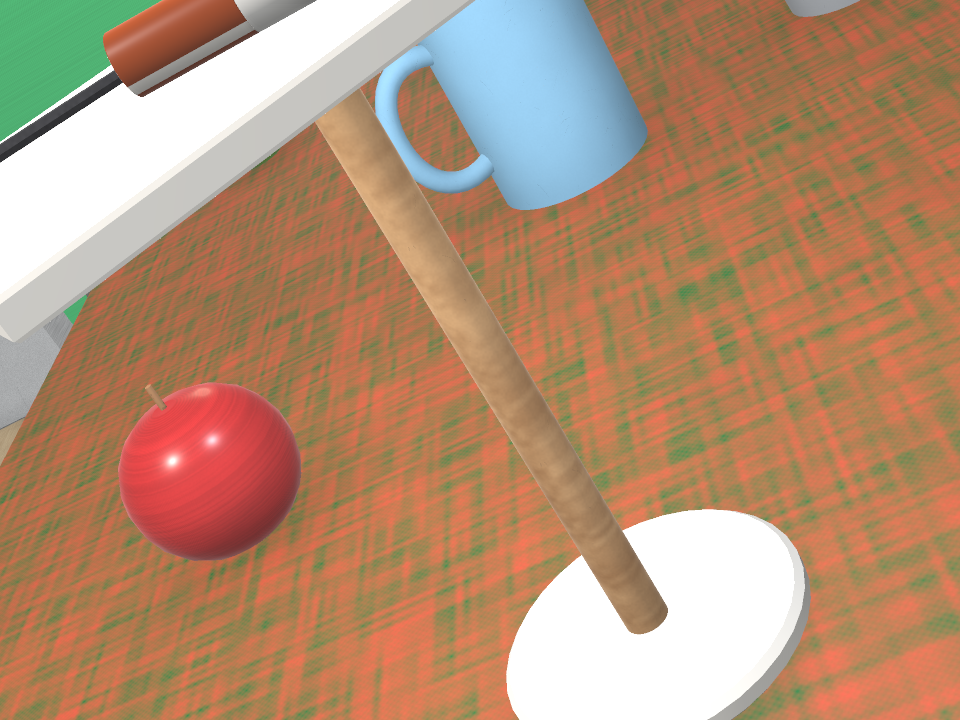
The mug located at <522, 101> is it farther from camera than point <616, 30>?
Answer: nope
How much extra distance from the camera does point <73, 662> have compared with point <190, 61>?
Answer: 24.6 centimeters
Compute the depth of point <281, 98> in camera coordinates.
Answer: 23.8 centimeters
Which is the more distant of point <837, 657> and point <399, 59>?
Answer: point <399, 59>
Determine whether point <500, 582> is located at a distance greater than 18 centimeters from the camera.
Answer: yep
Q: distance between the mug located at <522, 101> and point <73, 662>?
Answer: 29.6 centimeters
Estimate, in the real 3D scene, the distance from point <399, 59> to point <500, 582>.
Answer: 28.2 centimeters
